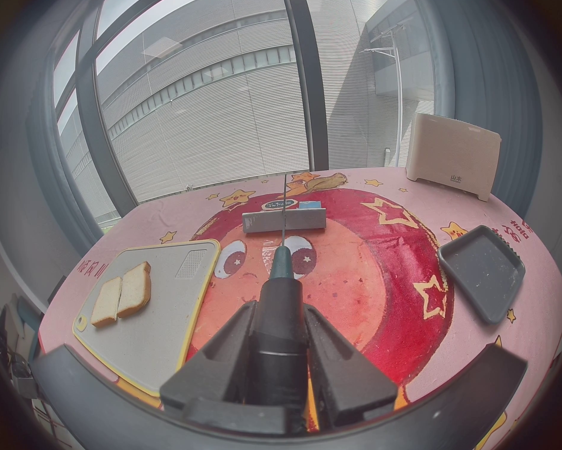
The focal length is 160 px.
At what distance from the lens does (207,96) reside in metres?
0.579

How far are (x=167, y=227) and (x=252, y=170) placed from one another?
0.622 metres

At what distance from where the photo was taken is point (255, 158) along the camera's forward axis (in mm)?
779

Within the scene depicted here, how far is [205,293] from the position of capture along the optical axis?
147mm

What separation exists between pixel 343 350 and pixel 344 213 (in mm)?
203

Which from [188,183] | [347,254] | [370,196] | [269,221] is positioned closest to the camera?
[347,254]

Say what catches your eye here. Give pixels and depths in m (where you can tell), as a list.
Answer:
- dark plate (483, 272)
- board (168, 325): 0.114 m
- black knife (284, 266): 0.082 m

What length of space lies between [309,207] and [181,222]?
25.7 cm

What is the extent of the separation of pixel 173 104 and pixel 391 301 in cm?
106.7

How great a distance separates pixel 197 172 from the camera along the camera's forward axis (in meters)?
0.830

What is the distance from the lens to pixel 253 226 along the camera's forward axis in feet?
0.705

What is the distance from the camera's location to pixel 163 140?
697mm

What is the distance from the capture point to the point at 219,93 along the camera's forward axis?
1.887 feet

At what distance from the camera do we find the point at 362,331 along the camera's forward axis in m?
0.097

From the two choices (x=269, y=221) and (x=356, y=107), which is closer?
(x=269, y=221)

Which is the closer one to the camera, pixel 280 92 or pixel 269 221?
pixel 269 221

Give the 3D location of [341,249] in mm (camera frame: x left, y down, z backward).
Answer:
(-70, 28, -172)

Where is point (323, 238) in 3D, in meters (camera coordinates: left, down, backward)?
(-0.053, 0.017, -0.191)
